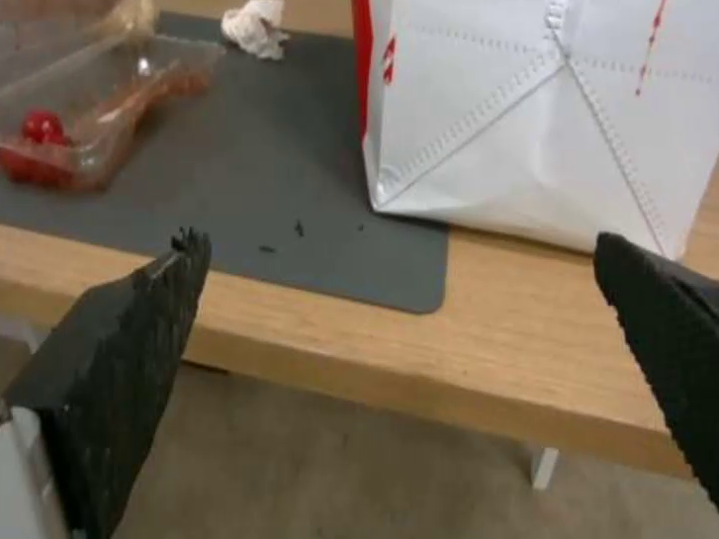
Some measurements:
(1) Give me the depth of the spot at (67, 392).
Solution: 73mm
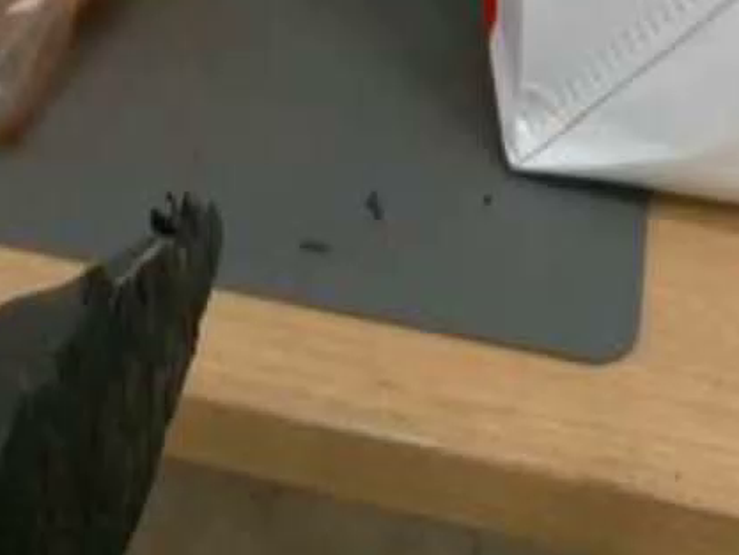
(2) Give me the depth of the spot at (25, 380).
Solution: 90mm
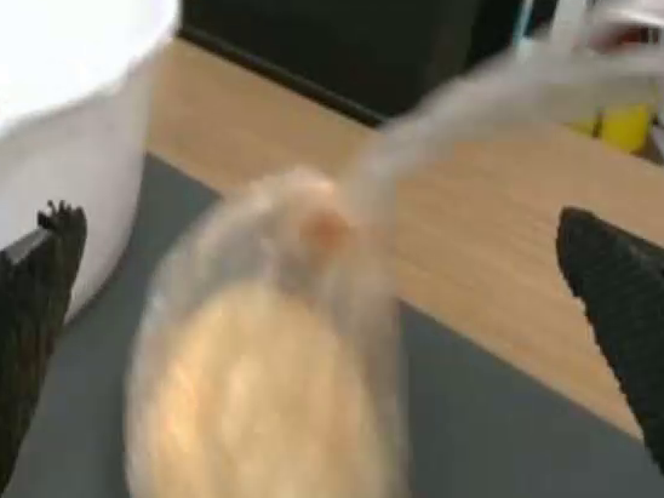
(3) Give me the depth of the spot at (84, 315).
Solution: 227mm
